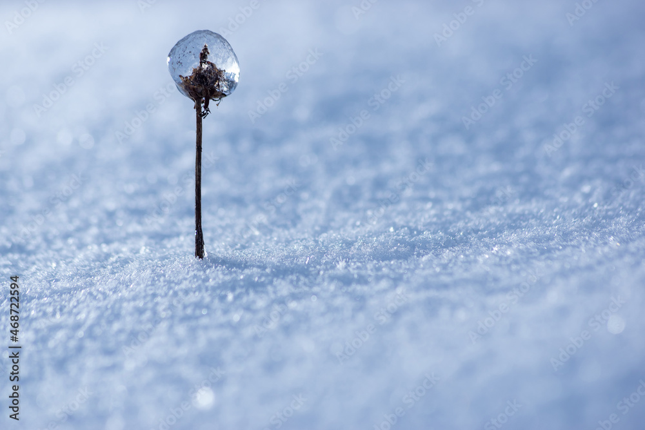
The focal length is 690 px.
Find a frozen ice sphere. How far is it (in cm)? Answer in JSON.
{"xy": [204, 66], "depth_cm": 12.8}
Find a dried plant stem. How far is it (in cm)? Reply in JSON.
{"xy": [198, 186], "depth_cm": 13.3}
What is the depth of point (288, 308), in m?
0.12
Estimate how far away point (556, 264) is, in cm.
12.3
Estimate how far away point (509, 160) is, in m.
0.16
